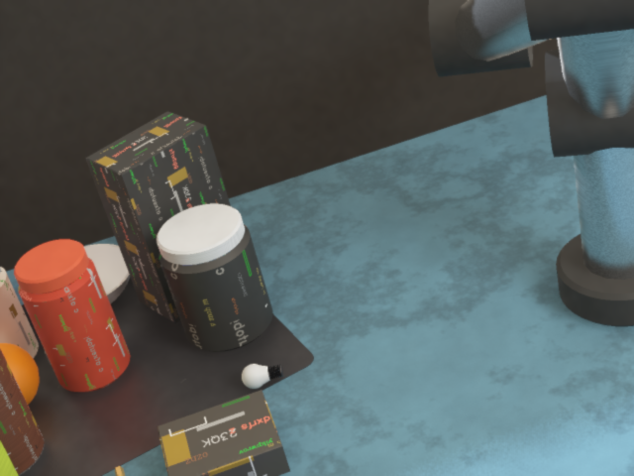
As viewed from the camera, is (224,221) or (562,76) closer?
(562,76)

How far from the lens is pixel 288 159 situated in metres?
1.466

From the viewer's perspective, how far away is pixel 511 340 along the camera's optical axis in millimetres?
931

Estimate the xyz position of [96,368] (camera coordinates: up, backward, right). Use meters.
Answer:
(-0.116, -0.977, -0.197)

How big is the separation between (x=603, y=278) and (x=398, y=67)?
0.599 metres

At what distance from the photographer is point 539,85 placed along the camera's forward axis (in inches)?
59.51

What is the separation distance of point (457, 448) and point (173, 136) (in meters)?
0.386

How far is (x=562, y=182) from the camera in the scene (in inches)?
43.92

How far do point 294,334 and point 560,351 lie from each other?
0.242 meters

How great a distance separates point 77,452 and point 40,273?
0.512 feet

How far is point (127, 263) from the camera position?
106.7cm

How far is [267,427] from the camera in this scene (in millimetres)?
862

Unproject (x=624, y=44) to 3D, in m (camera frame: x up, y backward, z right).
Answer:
(0.129, -0.730, 0.205)

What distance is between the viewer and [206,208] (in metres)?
0.994

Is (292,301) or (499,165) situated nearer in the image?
(292,301)

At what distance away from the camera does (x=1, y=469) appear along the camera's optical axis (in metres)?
0.870
